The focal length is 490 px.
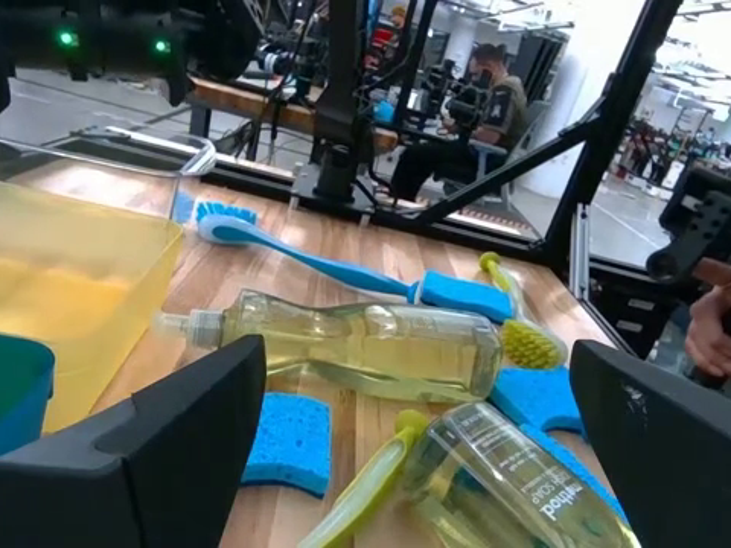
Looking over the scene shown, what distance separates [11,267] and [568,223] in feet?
2.450

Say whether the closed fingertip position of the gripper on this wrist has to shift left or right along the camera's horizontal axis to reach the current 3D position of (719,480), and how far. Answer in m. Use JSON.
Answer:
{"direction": "right", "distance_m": 0.034}

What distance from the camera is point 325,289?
21.87 inches

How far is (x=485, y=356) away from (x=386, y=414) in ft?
0.296

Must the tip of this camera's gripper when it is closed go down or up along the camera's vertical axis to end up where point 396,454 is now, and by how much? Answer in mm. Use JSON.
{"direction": "down", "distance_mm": 95}

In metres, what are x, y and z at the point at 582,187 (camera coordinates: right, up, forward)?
(0.350, 0.139, 0.781)

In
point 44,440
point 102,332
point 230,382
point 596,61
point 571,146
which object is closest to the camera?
point 44,440

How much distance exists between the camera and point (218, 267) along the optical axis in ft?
1.782

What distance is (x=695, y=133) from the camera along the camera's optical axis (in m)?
3.864

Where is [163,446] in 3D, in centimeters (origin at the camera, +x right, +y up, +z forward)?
(-2.7, -2.3, 6.6)

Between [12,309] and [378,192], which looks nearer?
[12,309]

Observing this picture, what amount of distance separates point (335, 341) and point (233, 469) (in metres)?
0.290

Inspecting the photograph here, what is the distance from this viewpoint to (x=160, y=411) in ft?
0.230

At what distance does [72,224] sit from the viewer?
0.426m

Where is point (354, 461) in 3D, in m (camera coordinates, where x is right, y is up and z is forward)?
(-0.007, -0.127, 0.331)

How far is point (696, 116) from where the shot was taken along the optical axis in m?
3.850

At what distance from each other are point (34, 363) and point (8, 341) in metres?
0.016

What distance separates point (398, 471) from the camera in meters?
0.310

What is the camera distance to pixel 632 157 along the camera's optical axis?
4.157 m

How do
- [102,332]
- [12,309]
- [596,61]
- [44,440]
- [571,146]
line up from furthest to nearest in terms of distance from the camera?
[596,61], [571,146], [12,309], [102,332], [44,440]

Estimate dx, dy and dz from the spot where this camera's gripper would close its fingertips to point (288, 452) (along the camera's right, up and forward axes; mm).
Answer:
(-61, -89, 194)

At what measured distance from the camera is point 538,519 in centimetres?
25.0

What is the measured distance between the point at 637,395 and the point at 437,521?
0.246m

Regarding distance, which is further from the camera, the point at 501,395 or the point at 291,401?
the point at 501,395

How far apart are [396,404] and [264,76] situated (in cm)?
176.6

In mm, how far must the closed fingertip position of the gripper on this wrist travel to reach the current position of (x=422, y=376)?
288
